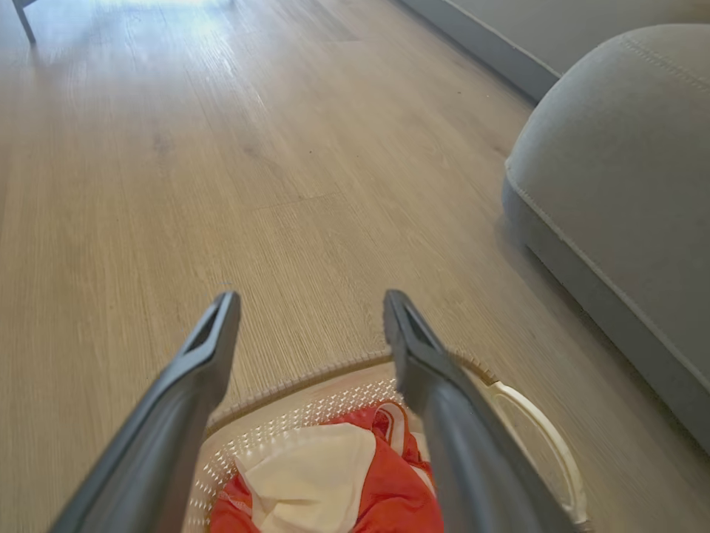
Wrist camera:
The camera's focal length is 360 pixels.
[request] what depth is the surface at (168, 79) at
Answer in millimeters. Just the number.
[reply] 798
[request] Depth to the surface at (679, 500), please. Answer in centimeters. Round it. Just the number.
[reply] 46
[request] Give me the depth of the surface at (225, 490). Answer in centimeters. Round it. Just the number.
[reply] 33
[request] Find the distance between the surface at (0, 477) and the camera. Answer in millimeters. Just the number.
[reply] 340
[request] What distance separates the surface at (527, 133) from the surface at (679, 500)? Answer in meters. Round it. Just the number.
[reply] 0.51
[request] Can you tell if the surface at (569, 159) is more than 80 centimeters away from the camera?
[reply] No.
